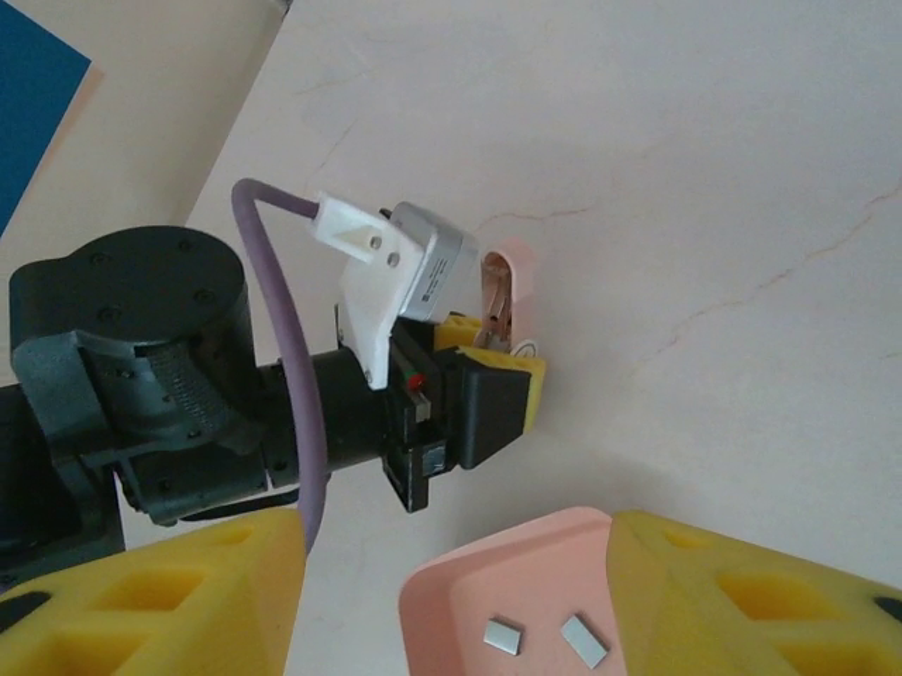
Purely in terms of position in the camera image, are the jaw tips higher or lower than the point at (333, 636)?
Higher.
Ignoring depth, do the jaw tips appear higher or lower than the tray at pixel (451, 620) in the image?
Higher.
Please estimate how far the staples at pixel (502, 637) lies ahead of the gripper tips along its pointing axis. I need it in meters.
0.123 meters.
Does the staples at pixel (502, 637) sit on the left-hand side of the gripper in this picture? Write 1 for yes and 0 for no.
0
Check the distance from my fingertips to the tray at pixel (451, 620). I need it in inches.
10.0 inches.
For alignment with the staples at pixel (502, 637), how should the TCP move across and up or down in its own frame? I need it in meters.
Right by 0.026 meters and down by 0.204 meters.
